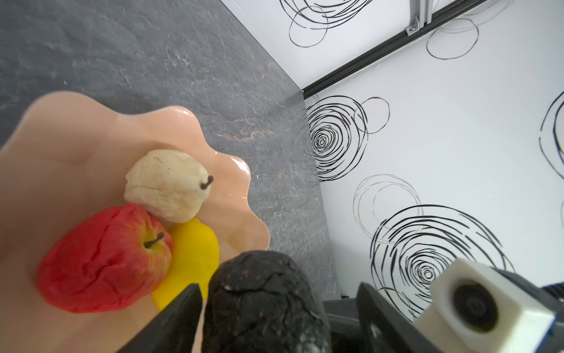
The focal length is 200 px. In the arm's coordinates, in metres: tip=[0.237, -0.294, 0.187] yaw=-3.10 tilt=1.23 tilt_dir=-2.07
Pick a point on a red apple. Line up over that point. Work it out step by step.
Red apple: pixel (100, 259)
Where the gripper would land: (156, 293)
Error right in the image: about -0.043 m
Error up in the image: about 0.019 m
Image right, in the arm's axes = (cos(yaw), sin(yaw)) = (cos(-3.10), sin(-3.10)) = (-0.999, -0.042)
Image up, in the arm's axes = (-sin(yaw), cos(yaw)) = (0.042, -0.999)
Move = error right * image right + error up * image up = -0.043 * (-0.999, -0.042) + 0.019 * (0.042, -0.999) = (0.044, -0.017) m
Goal = tip + move = (0.237, -0.294) + (0.044, -0.017) = (0.281, -0.311) m
Distance to move = sqrt(0.044^2 + (-0.017)^2) = 0.047 m
Already lined up (within 0.02 m)? 0.047 >= 0.02, so no
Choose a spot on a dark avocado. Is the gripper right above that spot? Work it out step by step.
Dark avocado: pixel (262, 302)
Where the gripper would land: (156, 293)
Error right in the image: about -0.026 m (measured in the arm's xy plane; from this camera angle, the point appears right of the landing spot)
Error up in the image: about -0.001 m
Image right, in the arm's axes = (cos(yaw), sin(yaw)) = (cos(-3.10), sin(-3.10)) = (-0.999, -0.042)
Image up, in the arm's axes = (-sin(yaw), cos(yaw)) = (0.042, -0.999)
Move = error right * image right + error up * image up = -0.026 * (-0.999, -0.042) + (-0.001) * (0.042, -0.999) = (0.026, 0.002) m
Goal = tip + move = (0.237, -0.294) + (0.026, 0.002) = (0.263, -0.292) m
Distance to move = sqrt(0.026^2 + 0.002^2) = 0.026 m
Lined up (within 0.02 m)? 0.026 >= 0.02, so no
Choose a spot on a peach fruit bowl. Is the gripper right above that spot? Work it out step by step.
Peach fruit bowl: pixel (91, 128)
Where the gripper would land: (156, 293)
Error right in the image: about -0.071 m
Error up in the image: about 0.109 m
Image right, in the arm's axes = (cos(yaw), sin(yaw)) = (cos(-3.10), sin(-3.10)) = (-0.999, -0.042)
Image up, in the arm's axes = (-sin(yaw), cos(yaw)) = (0.042, -0.999)
Move = error right * image right + error up * image up = -0.071 * (-0.999, -0.042) + 0.109 * (0.042, -0.999) = (0.076, -0.106) m
Goal = tip + move = (0.237, -0.294) + (0.076, -0.106) = (0.313, -0.400) m
Distance to move = sqrt(0.076^2 + (-0.106)^2) = 0.130 m
Lined up (within 0.02 m)? 0.130 >= 0.02, so no
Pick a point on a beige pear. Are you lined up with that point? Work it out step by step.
Beige pear: pixel (166, 184)
Where the gripper would land: (156, 293)
Error right in the image: about -0.019 m (measured in the arm's xy plane; from this camera angle, the point appears right of the landing spot)
Error up in the image: about 0.075 m
Image right, in the arm's axes = (cos(yaw), sin(yaw)) = (cos(-3.10), sin(-3.10)) = (-0.999, -0.042)
Image up, in the arm's axes = (-sin(yaw), cos(yaw)) = (0.042, -0.999)
Move = error right * image right + error up * image up = -0.019 * (-0.999, -0.042) + 0.075 * (0.042, -0.999) = (0.022, -0.074) m
Goal = tip + move = (0.237, -0.294) + (0.022, -0.074) = (0.259, -0.368) m
Distance to move = sqrt(0.022^2 + (-0.074)^2) = 0.077 m
Lined up (within 0.02 m)? 0.077 >= 0.02, so no
